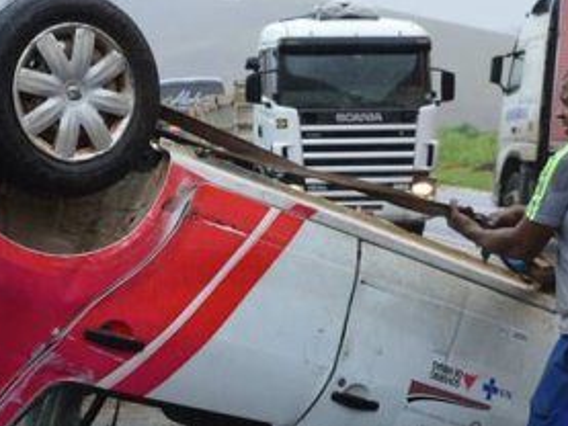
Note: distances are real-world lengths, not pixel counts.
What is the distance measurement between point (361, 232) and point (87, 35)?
1128 millimetres

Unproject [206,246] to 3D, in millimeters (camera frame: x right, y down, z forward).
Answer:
(-243, 105, 3472)

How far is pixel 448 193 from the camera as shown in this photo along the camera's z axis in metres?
21.8

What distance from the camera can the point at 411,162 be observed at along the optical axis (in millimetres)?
13524

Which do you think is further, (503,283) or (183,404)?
(503,283)

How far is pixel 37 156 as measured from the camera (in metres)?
3.24

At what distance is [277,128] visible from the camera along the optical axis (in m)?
13.3

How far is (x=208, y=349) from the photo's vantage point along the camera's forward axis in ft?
11.4

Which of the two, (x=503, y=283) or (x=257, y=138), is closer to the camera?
(x=503, y=283)

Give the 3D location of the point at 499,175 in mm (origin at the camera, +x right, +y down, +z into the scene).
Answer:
(2993, -518, 16057)

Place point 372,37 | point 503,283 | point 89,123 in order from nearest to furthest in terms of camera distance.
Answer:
point 89,123
point 503,283
point 372,37

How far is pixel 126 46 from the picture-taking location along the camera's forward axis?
348 centimetres

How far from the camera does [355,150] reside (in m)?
13.3

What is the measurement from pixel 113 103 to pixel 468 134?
128 feet

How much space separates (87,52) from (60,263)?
65 cm

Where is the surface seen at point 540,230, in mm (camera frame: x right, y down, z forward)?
(852, 62, 3835)

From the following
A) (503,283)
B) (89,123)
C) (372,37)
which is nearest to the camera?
(89,123)

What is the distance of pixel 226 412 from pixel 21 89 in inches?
47.7

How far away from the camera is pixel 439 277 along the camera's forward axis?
3.96 m

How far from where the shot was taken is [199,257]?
346cm

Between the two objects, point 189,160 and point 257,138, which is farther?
point 257,138

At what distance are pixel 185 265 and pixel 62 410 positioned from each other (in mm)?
596

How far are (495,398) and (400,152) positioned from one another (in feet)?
31.0
